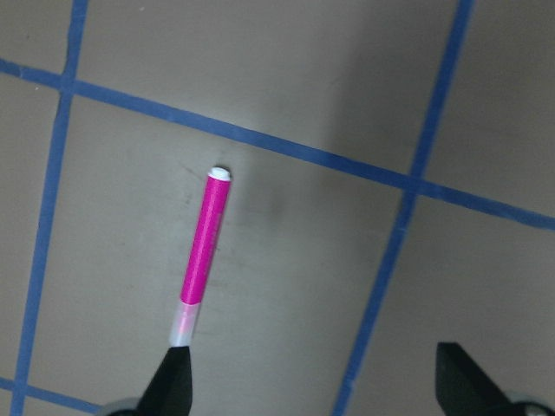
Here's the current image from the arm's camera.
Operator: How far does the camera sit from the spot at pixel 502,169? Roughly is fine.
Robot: 28 cm or so.
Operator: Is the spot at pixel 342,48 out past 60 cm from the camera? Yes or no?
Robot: No.
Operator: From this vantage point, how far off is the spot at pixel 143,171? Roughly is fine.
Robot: Its depth is about 28 cm.
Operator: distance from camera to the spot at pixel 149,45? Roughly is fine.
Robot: It's roughly 26 cm from the lens.
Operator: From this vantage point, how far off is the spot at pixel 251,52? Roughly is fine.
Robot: I'd say 26 cm.
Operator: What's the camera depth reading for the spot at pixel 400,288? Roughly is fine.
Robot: About 29 cm.
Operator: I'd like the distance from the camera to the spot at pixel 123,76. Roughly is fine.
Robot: I'd say 27 cm.
